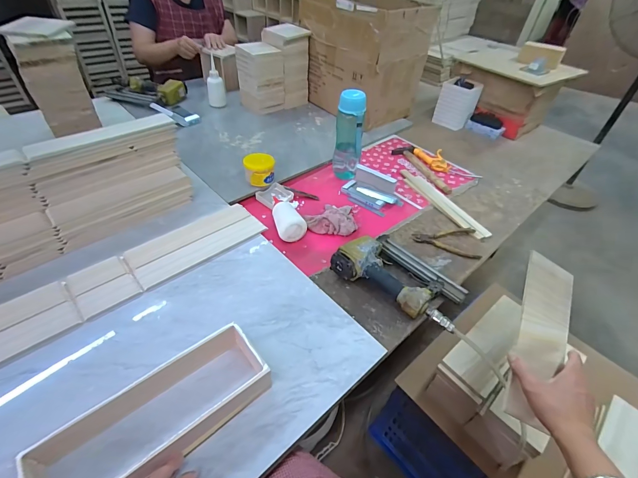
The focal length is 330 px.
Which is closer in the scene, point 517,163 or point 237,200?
point 237,200

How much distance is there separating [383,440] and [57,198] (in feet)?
3.58

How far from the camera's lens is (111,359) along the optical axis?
20.04 inches

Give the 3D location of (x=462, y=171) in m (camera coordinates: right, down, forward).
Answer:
(0.443, -0.209, 1.006)

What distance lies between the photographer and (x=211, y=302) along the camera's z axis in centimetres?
61.0

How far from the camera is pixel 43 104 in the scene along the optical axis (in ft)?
2.74

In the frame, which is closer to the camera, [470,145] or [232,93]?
[470,145]

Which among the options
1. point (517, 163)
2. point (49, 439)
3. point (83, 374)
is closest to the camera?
point (49, 439)

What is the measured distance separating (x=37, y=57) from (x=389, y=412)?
4.272 ft

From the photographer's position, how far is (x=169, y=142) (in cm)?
75.8

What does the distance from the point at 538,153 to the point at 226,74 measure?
1.18 meters

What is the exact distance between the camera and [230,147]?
0.99 metres

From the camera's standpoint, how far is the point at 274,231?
75.2 cm

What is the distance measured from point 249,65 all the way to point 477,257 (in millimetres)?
920

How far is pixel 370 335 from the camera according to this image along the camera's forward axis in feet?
1.86

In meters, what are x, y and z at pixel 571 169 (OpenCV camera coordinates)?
(0.824, -0.227, 1.059)

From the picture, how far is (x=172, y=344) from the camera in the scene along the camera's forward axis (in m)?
0.54

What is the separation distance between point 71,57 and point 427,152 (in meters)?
1.04

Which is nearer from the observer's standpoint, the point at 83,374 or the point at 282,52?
the point at 83,374

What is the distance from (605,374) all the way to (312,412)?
837 mm

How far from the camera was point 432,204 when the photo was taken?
2.867 ft

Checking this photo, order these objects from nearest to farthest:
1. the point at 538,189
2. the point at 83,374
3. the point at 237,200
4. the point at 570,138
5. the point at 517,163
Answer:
the point at 83,374
the point at 237,200
the point at 538,189
the point at 517,163
the point at 570,138

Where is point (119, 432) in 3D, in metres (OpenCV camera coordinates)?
(-0.265, 0.258, 0.434)
